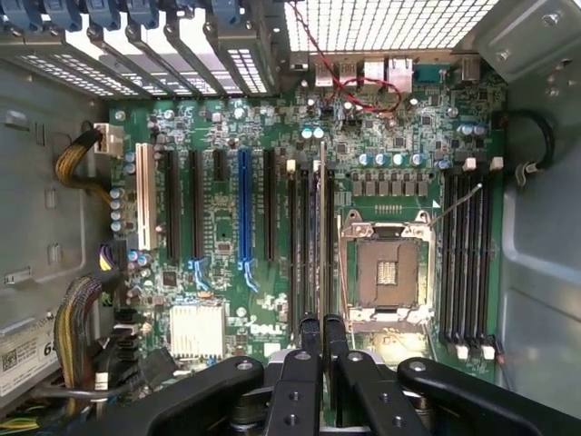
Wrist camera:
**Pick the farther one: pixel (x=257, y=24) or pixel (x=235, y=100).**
pixel (x=235, y=100)

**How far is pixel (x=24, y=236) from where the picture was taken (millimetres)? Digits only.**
221

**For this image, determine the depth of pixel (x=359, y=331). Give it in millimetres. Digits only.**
288

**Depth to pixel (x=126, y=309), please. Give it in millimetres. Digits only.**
309

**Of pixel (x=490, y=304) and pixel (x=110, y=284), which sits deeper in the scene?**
pixel (x=490, y=304)

